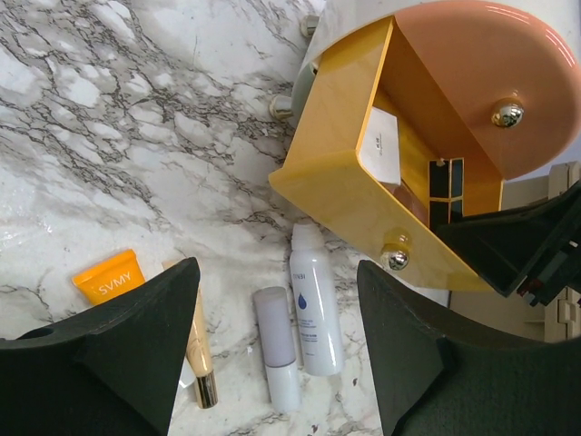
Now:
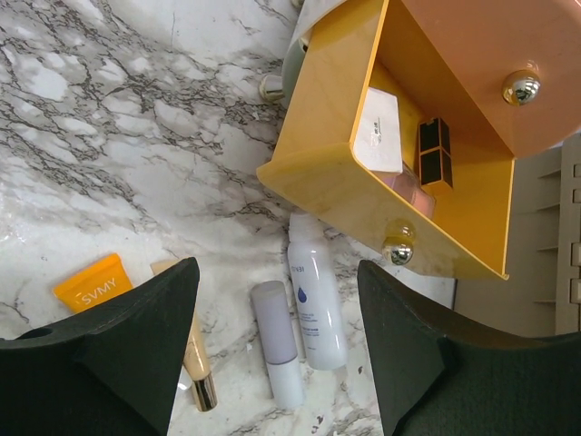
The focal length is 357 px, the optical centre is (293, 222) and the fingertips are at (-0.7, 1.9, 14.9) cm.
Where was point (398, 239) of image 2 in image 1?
[396, 245]
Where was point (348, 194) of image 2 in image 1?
[351, 199]
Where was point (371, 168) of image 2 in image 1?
[374, 175]
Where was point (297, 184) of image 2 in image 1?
[304, 190]
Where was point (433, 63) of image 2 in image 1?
[429, 89]
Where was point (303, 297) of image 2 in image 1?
[303, 303]
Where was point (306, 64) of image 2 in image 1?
[315, 86]
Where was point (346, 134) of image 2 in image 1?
[353, 142]
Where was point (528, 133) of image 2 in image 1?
[515, 156]
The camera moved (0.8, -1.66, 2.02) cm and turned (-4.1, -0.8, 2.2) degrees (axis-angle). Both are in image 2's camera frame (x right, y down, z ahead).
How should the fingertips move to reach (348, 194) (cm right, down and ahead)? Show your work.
In image 1: (351, 199)
Lens distortion: small
Without the rotation = (351, 199) rotated by (4.1, 0.8, -2.2) degrees = (355, 171)
Disparity in y = 171 - 194 = -23 px
Pixels from centre = 171 - 222 = -51 px
Depth = (focal length * move down - pixels from centre * move ahead) / disparity = (357 * (-1.66) - (-51) * 2.02) / (-23) = (-592.62 - (-103.02)) / (-23) = -489.6 / (-23) = 21.3 cm
Right of the camera = (x - centre x) * depth / focal length = (348 - 293) * 21.3 / 357 = 3.3 cm
Down from the camera = (y - centre y) * depth / focal length = (194 - 222) * 21.3 / 357 = -1.7 cm
Offset = (right, down, depth) - fingertips = (3.3, -1.7, 21.3) - (-0.7, 1.9, 14.9) = (4.0, -3.6, 6.4) cm
Is that point where the fingertips would close? no
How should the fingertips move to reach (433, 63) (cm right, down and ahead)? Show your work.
In image 1: (429, 89)
Lens distortion: small, but the parallax is too slight for a reliable depth
Depth: about 27.8 cm
Right of the camera: about 11.0 cm
Down from the camera: about -12.5 cm
Offset = (right, down, depth) - fingertips = (11.0, -12.5, 27.8) - (-0.7, 1.9, 14.9) = (11.7, -14.4, 12.9) cm
Is that point where the fingertips would close? no
